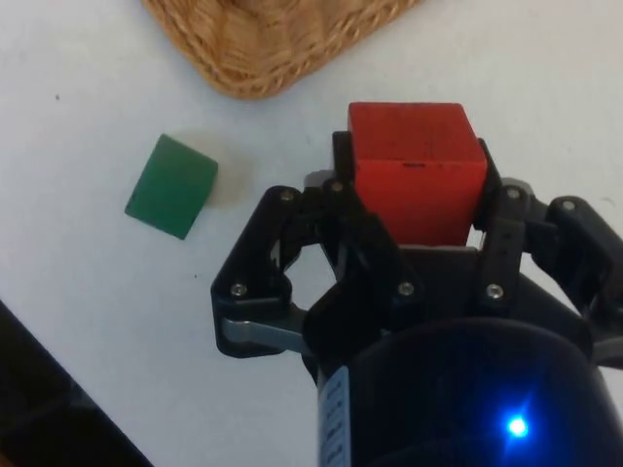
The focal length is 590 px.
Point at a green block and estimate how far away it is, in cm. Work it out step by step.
Pixel: (176, 182)
Edges: (154, 227), (192, 150)
Span in pixels = √((192 - 154)² + (227 - 150)²) = 86 px
Real span ≈ 6.7 cm
Depth = focal length · real span / span in pixels = 590 · 6.7 / 86 = 46.0 cm
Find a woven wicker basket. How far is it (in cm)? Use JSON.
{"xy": [251, 48], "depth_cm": 39.4}
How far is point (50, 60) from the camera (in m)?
0.429
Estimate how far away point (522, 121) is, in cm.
45.5
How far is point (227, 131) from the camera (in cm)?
45.9
